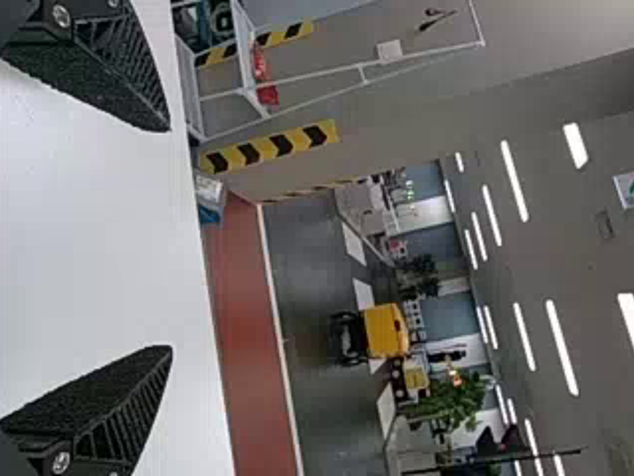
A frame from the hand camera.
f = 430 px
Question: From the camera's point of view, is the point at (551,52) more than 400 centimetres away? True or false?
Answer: false

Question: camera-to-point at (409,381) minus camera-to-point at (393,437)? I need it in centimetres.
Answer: 140 centimetres

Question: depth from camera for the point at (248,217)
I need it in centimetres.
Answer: 315 centimetres

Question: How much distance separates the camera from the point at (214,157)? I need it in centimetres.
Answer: 241 centimetres

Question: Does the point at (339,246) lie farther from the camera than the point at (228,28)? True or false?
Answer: true

